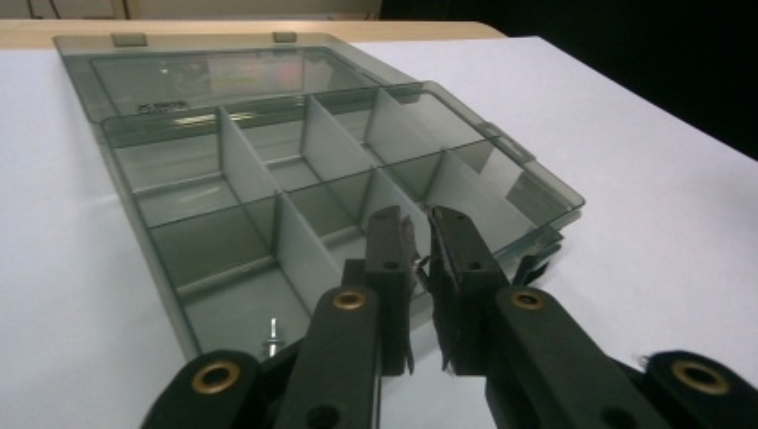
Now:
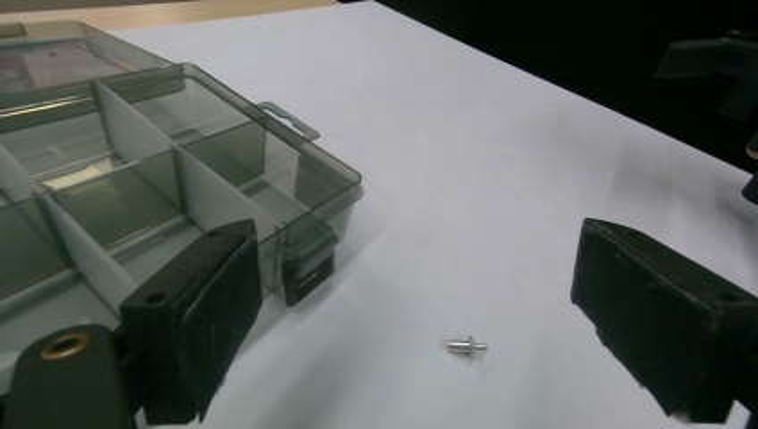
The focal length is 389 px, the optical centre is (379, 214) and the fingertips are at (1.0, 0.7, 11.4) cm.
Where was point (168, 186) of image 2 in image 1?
[420, 183]
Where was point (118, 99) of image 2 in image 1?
[397, 104]
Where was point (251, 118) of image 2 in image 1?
[483, 135]
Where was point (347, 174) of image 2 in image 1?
[569, 196]
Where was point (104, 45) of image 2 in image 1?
[349, 56]
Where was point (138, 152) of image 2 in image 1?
[398, 151]
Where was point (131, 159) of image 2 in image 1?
[392, 156]
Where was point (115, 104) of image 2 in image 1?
[392, 108]
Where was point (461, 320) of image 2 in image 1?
[648, 342]
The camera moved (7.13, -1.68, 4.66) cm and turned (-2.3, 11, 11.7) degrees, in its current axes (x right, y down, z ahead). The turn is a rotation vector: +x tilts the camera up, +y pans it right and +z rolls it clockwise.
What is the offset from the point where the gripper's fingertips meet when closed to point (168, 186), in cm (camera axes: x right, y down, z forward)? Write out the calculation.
Same point in image 1: (420, 183)
Lens distortion: small
Without the rotation = (420, 183) rotated by (2.3, -11, -11.7) degrees = (337, 167)
Parallax in x = 337 - 168 = 169 px
Pixels from centre = 337 - 379 = -42 px
Depth = (focal length * move right - pixels from centre * move ahead) / parallax = (389 * 7.13 - (-42) * 4.66) / 169 = (2773.57 - (-195.72)) / 169 = 2969.29 / 169 = 17.6 cm
Right of the camera = (x - centre x) * depth / focal length = (168 - 379) * 17.6 / 389 = -9.5 cm
Down from the camera = (y - centre y) * depth / focal length = (186 - 214) * 17.6 / 389 = -1.3 cm
Offset = (right, down, depth) - fingertips = (-9.5, -1.3, 17.6) - (1.0, 0.7, 11.4) = (-10.5, -2.0, 6.2) cm
Between the fingers? no
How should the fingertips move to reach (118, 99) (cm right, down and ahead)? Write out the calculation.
Same point in image 1: (397, 104)
Lens distortion: small
Without the rotation = (397, 104) rotated by (2.3, -11, -11.7) degrees = (297, 92)
Parallax in x = 297 - 118 = 179 px
Pixels from centre = 297 - 379 = -82 px
Depth = (focal length * move right - pixels from centre * move ahead) / parallax = (389 * 7.13 - (-82) * 4.66) / 179 = (2773.57 - (-382.12)) / 179 = 3155.69 / 179 = 17.6 cm
Right of the camera = (x - centre x) * depth / focal length = (118 - 379) * 17.6 / 389 = -11.8 cm
Down from the camera = (y - centre y) * depth / focal length = (99 - 214) * 17.6 / 389 = -5.2 cm
Offset = (right, down, depth) - fingertips = (-11.8, -5.2, 17.6) - (1.0, 0.7, 11.4) = (-12.8, -5.9, 6.2) cm
Between the fingers? no
